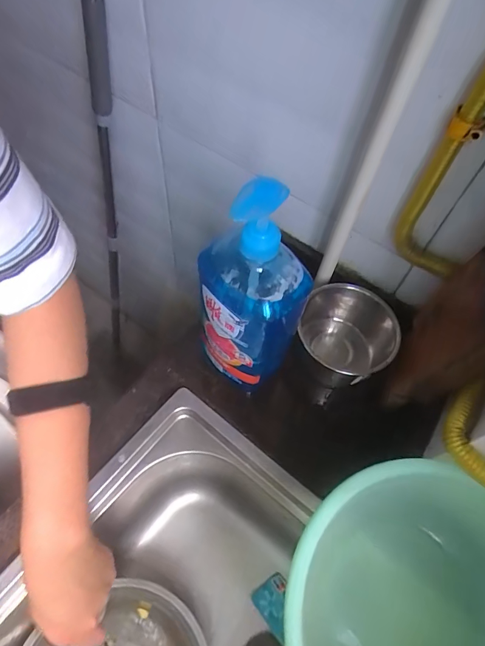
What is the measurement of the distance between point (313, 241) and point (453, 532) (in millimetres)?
393

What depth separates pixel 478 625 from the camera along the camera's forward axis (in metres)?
0.382

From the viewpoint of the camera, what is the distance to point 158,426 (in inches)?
19.04

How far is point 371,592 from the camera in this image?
42.0cm

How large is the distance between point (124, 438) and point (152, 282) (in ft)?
2.047

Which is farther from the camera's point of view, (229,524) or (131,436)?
(229,524)

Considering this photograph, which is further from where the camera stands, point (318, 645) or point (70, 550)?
point (318, 645)

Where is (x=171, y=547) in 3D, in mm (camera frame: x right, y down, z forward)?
(-105, 332, 580)

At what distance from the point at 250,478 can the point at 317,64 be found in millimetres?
438

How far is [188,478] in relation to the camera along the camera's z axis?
59.5 centimetres

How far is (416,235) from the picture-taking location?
0.461m

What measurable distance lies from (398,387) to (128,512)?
0.428 meters

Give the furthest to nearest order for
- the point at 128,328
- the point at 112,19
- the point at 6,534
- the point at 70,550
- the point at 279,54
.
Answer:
the point at 128,328 > the point at 112,19 > the point at 6,534 > the point at 279,54 > the point at 70,550

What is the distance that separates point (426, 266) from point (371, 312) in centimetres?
11.5

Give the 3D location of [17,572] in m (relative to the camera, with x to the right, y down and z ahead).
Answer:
(-0.231, 0.256, 0.402)

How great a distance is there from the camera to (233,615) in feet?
1.809

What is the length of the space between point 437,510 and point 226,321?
0.302 meters

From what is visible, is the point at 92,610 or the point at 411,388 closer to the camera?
the point at 92,610

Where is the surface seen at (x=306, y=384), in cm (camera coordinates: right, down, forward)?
(8.7, 8.4, 53.2)

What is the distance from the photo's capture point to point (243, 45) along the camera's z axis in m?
0.412

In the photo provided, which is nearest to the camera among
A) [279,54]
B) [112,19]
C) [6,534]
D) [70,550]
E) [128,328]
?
[70,550]

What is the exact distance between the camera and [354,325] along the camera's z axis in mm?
569

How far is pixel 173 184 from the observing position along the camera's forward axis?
27.60 inches
